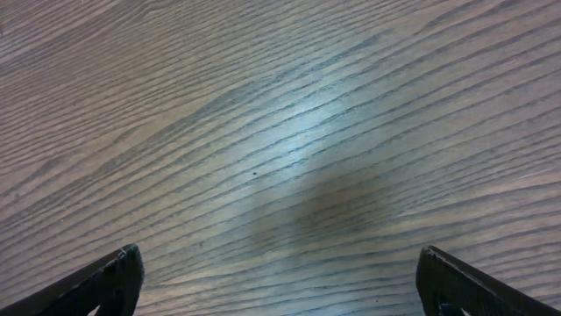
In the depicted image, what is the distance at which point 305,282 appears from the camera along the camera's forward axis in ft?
0.643

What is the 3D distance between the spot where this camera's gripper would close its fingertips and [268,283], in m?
0.118

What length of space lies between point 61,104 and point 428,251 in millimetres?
273

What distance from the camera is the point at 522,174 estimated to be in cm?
17.6

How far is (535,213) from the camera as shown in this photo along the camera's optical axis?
0.574ft

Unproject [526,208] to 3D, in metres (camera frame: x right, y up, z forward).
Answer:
(0.155, -0.032, 0.176)

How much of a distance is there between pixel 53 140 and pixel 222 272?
6.89 inches

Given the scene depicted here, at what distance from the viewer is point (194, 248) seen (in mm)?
209

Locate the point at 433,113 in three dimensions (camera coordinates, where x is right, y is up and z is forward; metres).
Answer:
(0.102, 0.028, 0.185)

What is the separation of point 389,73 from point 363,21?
0.040 metres

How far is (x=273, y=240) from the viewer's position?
0.200m

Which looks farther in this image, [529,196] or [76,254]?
[76,254]

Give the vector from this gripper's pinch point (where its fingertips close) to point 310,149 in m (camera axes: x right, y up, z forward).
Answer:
(0.023, 0.040, 0.102)

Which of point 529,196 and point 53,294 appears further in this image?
point 529,196

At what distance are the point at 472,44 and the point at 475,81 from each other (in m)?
0.024

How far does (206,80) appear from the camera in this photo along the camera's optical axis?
8.26 inches

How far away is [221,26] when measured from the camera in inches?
8.22

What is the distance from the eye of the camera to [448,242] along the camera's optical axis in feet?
0.598

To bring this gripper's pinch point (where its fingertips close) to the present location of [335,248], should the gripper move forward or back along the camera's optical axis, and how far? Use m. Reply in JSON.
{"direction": "forward", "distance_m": 0.098}

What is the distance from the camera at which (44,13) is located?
234 millimetres

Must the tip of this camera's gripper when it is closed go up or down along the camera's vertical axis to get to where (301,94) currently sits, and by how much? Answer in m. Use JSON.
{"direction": "up", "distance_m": 0.078}

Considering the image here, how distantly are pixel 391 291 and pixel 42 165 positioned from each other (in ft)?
0.932

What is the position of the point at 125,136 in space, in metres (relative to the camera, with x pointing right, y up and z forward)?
(-0.118, 0.016, 0.220)

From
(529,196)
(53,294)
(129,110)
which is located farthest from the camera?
(129,110)

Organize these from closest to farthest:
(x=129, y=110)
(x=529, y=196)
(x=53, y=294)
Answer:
(x=53, y=294)
(x=529, y=196)
(x=129, y=110)

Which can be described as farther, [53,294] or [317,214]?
[317,214]

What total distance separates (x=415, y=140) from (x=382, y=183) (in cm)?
3.5
